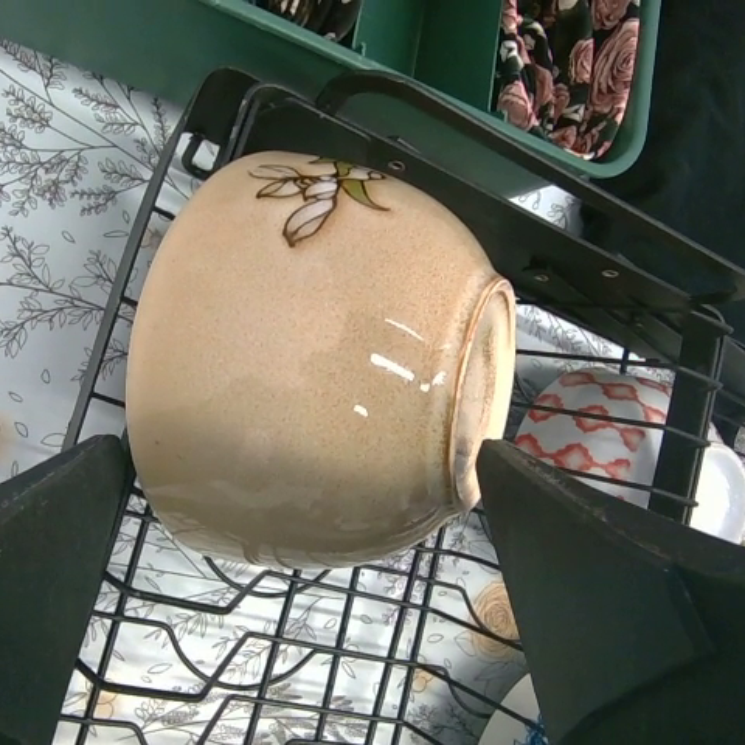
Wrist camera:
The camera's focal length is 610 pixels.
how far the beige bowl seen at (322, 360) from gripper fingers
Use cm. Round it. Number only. 4
